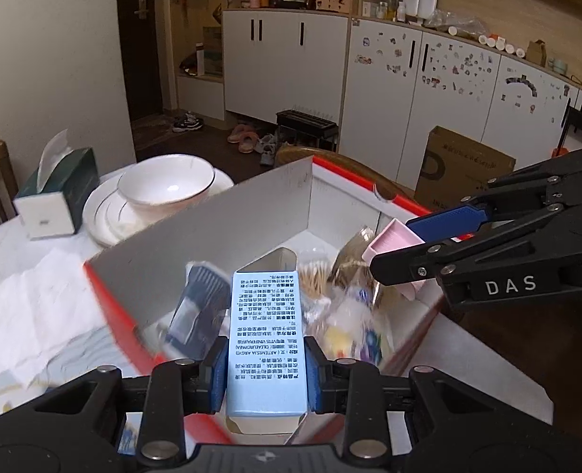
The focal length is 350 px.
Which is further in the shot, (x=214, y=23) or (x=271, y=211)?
(x=214, y=23)

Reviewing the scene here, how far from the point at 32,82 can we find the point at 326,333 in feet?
3.81

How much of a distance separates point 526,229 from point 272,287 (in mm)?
114

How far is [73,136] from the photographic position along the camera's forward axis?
1.04 metres

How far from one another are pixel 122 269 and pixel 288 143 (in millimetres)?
2120

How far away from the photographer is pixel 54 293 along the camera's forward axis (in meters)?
0.35

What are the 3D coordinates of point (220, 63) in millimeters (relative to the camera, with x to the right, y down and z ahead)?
(-512, -1324, 2441)

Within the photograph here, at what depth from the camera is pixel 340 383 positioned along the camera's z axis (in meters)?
0.10

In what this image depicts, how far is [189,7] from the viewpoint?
241.2 centimetres

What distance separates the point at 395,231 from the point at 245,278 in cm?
11.8

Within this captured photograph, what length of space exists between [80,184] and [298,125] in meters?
1.74

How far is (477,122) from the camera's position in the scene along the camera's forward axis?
1503mm

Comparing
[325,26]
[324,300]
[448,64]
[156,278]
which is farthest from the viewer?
[325,26]

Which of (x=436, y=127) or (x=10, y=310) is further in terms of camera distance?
(x=436, y=127)

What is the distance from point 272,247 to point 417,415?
0.36 m

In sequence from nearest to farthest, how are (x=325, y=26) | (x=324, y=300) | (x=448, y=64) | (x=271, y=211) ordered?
(x=324, y=300) < (x=271, y=211) < (x=448, y=64) < (x=325, y=26)

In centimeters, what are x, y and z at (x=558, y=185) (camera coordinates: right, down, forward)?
(13.9, -2.9, 14.5)

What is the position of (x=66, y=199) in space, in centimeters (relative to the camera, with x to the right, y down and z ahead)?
(-29.5, -5.3, 40.2)

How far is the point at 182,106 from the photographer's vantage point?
288.4cm

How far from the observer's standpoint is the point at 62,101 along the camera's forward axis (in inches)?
37.43

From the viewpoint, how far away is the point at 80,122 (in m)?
1.04

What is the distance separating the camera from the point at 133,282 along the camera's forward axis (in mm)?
290

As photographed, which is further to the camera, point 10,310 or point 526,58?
point 526,58
